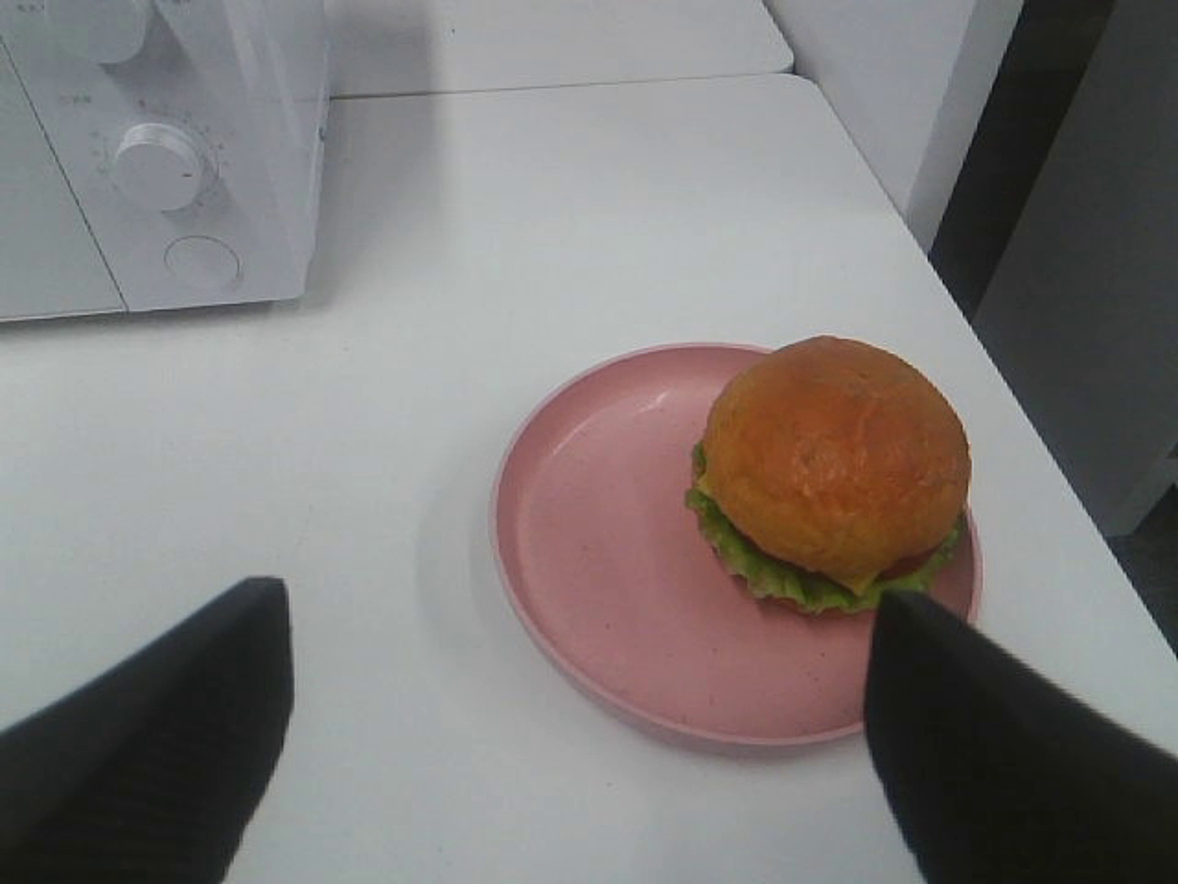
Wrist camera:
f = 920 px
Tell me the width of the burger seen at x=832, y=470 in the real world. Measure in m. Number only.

0.102

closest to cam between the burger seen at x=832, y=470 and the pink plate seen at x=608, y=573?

burger

